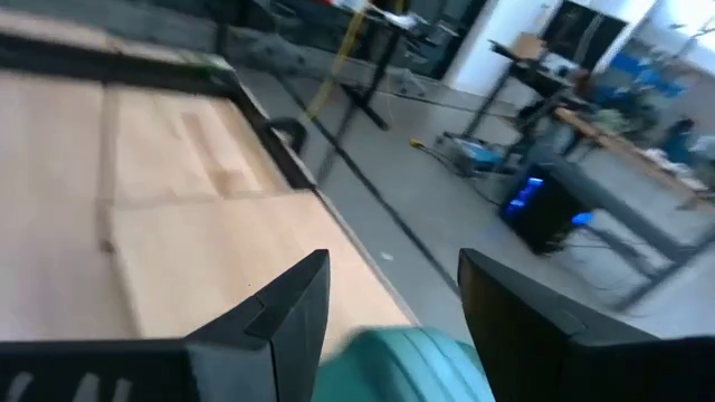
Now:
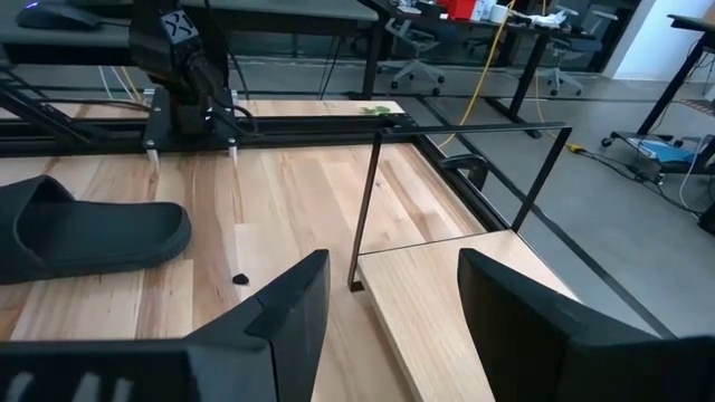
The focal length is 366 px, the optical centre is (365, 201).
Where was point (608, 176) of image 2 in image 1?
[438, 170]
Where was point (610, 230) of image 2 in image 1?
[435, 216]
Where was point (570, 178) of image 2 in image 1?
[408, 168]
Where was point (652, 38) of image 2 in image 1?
[483, 59]
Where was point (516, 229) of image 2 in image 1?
[317, 189]
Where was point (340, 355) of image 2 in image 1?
[63, 327]
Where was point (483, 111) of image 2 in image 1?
[339, 99]
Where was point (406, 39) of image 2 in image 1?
[267, 10]
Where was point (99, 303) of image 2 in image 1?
out of view
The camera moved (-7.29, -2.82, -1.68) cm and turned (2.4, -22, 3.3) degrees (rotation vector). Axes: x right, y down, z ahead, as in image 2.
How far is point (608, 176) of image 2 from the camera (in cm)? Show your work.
Same point in image 1: (438, 170)
Lens distortion: small
With the camera's turn undone = (438, 170) rotated by (-2.4, 22, -3.3) degrees = (603, 172)
Disparity in x = 603 − 608 = -5 px, too small to triangulate
Estimated depth ≈ 271.3 cm
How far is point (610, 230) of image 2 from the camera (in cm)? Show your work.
Same point in image 1: (435, 216)
Lens distortion: small
With the camera's turn undone = (435, 216) rotated by (-2.4, 22, -3.3) degrees = (603, 226)
Disparity in x = 603 − 610 = -7 px, too small to triangulate
Estimated depth ≈ 215.2 cm
